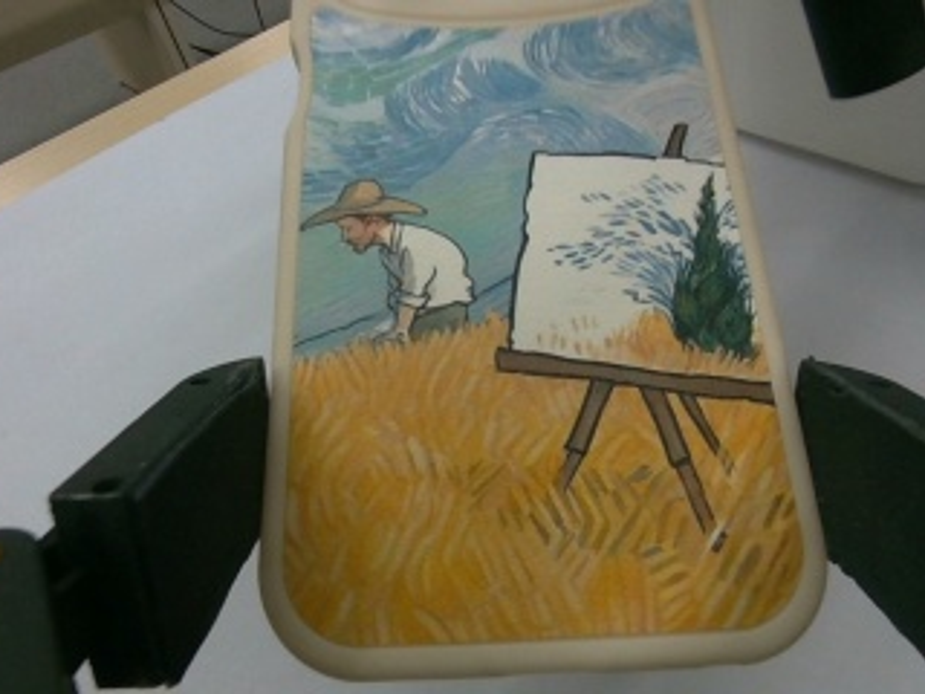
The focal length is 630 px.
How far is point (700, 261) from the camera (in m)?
0.094
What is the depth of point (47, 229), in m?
0.338
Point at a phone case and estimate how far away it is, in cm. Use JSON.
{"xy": [541, 513], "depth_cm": 8.0}
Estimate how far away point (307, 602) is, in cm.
7.8
